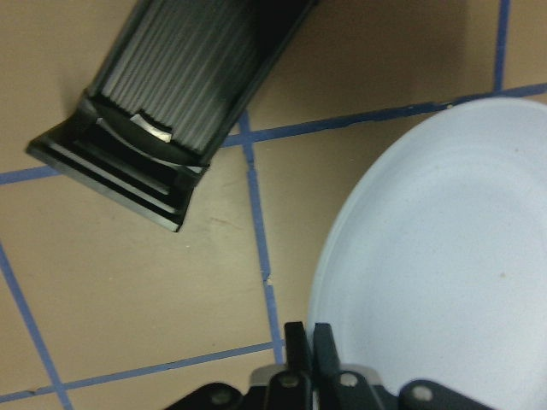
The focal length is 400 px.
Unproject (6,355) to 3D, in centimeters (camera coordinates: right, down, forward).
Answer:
(-27.5, 15.4, 39.8)

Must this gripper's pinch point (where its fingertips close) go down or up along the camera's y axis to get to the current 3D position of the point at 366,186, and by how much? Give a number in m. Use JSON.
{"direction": "up", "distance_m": 0.067}

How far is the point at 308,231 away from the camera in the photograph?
15.77 inches

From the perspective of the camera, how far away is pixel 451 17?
0.347 meters

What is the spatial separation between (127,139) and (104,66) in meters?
0.056

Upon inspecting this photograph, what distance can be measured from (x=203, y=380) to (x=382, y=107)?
351 millimetres

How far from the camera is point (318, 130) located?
1.197ft

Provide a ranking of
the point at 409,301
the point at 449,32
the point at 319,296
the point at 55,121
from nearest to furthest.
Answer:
1. the point at 319,296
2. the point at 409,301
3. the point at 55,121
4. the point at 449,32

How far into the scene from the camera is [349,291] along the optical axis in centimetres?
20.2

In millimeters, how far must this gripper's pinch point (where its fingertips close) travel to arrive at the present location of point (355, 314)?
53

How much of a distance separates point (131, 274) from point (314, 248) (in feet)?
0.604

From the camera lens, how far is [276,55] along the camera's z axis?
31.3cm

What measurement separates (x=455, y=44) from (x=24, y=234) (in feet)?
1.399

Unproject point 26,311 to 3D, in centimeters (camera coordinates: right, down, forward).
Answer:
(-24.4, 10.5, 38.4)

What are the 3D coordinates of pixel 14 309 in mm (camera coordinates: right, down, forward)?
(-255, 102, 382)

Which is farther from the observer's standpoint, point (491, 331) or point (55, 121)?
point (55, 121)

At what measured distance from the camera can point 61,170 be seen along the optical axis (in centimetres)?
29.1

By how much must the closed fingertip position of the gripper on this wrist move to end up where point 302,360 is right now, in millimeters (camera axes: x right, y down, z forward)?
(-4, -8, -32)

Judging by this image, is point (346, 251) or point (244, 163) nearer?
point (346, 251)

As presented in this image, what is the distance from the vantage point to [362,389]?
110 millimetres

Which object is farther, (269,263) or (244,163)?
(269,263)

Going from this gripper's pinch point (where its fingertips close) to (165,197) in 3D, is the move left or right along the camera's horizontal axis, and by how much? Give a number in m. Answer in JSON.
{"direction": "left", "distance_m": 0.104}

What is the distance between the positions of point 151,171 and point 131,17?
11.4 centimetres

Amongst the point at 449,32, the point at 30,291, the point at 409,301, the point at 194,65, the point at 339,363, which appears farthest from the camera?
the point at 30,291

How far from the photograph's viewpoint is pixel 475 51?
361 mm

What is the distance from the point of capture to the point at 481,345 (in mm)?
215

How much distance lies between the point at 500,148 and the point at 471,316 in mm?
90
